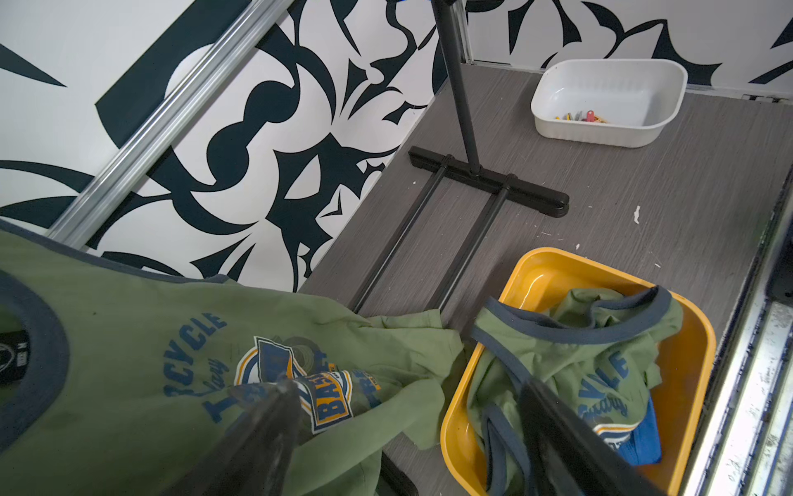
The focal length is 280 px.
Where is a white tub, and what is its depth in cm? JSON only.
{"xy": [632, 90], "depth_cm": 58.9}
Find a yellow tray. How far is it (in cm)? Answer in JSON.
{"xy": [552, 271], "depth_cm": 49.1}
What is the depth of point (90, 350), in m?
0.200
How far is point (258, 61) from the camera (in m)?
0.475
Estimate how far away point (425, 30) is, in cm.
72.3
